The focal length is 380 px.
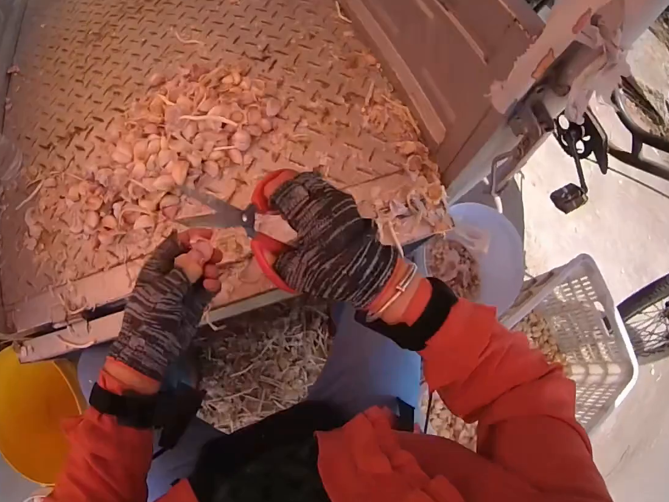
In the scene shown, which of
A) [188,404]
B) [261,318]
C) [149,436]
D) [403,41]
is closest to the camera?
[149,436]

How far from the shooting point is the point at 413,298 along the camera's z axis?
0.32 m

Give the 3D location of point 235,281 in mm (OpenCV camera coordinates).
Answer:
(-130, 40, 480)

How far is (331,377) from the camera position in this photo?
525 mm

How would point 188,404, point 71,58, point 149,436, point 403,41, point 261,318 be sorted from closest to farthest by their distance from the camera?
1. point 149,436
2. point 188,404
3. point 403,41
4. point 71,58
5. point 261,318

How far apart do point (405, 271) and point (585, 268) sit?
680 mm

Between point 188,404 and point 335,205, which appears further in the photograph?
point 188,404

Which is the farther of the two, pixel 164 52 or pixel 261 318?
pixel 261 318

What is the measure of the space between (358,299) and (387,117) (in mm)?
332

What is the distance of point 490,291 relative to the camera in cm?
91.6

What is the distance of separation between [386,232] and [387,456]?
307 mm

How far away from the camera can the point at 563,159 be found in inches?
49.85

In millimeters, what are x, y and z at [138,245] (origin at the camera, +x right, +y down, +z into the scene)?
(-270, -7, 468)

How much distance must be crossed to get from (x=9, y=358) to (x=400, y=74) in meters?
0.98

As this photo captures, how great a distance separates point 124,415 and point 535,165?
1356 mm

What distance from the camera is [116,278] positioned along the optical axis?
0.46m

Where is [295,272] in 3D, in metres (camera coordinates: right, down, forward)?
(-0.032, 0.018, 0.311)

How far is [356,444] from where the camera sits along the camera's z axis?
0.29m

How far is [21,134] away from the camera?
504 mm

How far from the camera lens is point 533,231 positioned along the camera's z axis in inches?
42.53

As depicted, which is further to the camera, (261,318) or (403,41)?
(261,318)

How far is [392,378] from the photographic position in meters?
0.50

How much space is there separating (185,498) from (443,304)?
0.28 m
